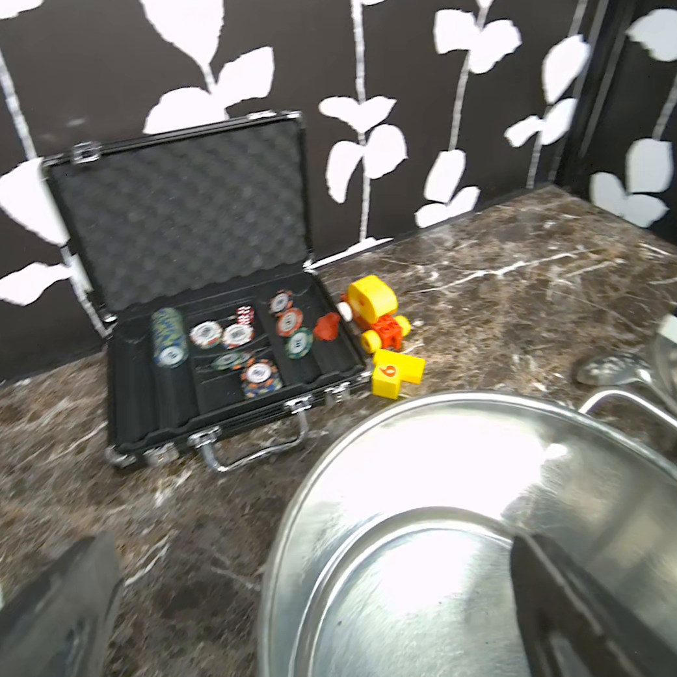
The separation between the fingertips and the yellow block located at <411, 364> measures 0.45 meters.
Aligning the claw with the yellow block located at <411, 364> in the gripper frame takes 0.12 meters to the right and 0.21 meters down.
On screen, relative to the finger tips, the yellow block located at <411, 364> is higher.
